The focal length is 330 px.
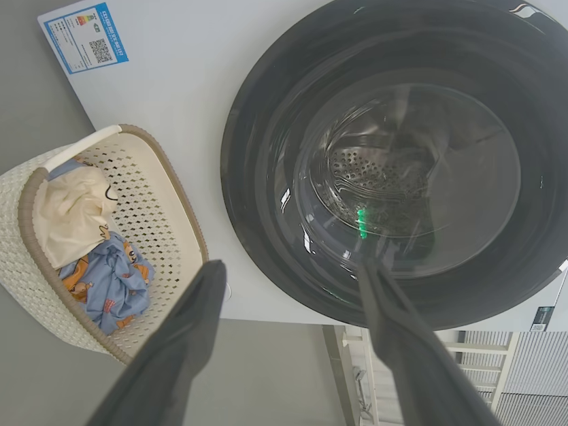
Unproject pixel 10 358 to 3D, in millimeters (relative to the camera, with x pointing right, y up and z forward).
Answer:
(-322, -171, 401)

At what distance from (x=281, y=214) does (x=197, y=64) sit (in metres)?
0.23

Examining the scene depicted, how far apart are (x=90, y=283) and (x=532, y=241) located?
0.57 m

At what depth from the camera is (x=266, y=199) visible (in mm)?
473

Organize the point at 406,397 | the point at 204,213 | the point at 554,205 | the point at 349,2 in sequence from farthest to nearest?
the point at 204,213
the point at 554,205
the point at 349,2
the point at 406,397

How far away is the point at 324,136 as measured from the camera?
1.465 feet

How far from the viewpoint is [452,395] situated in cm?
6.3

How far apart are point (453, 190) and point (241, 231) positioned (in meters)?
0.31

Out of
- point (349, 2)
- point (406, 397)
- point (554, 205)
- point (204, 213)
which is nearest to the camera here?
point (406, 397)

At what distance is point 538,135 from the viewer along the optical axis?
357 mm

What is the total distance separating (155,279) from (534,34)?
1.917 ft

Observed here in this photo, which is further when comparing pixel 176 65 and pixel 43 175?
pixel 176 65

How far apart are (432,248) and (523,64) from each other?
0.28m

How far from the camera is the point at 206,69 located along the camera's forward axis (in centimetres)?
41.1

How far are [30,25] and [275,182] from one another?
0.38m

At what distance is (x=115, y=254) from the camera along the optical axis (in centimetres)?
46.4

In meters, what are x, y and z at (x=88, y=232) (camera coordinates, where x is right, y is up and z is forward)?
(-0.236, -0.023, 0.414)

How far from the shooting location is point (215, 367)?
83.1 centimetres

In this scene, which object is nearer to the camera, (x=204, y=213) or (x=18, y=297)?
(x=18, y=297)

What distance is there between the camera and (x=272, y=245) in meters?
0.52

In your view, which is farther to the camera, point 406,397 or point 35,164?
point 35,164

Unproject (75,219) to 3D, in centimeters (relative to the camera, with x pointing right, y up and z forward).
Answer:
(-24.5, -0.8, 40.5)

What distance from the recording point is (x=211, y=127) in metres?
0.46
